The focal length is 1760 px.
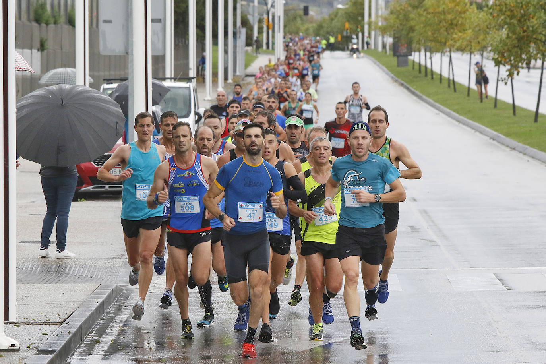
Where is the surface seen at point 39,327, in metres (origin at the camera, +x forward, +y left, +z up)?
(15.48, 2.05, -1.28)

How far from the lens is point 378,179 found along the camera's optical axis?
15.8m

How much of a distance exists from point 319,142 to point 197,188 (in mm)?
1334

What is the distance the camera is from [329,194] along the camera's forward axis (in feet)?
53.7

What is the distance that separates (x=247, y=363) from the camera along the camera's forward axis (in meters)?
14.3

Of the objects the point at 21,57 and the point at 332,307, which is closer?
the point at 332,307

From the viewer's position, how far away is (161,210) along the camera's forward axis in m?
18.2

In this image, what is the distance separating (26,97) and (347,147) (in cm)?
498

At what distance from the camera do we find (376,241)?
622 inches

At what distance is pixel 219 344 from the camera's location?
51.2ft

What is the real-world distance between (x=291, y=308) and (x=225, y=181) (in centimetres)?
369

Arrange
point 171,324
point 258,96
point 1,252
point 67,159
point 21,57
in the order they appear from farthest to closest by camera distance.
point 258,96
point 21,57
point 67,159
point 171,324
point 1,252

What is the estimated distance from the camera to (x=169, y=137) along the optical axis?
19.6 metres

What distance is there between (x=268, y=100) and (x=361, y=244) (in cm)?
1851

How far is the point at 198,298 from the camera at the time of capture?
19875 mm

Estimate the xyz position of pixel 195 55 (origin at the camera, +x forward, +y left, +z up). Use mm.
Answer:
(75000, 3307, 5387)

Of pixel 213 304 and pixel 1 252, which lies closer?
pixel 1 252

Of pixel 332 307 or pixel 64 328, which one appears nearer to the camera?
pixel 64 328

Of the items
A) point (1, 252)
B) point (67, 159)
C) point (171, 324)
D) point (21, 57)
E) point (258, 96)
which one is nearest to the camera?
point (1, 252)

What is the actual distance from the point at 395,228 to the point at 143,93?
19.3ft

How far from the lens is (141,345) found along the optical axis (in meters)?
15.6

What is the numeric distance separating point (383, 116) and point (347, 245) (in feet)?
10.8

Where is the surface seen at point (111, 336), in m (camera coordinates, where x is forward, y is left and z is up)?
(16.27, 1.49, -1.43)
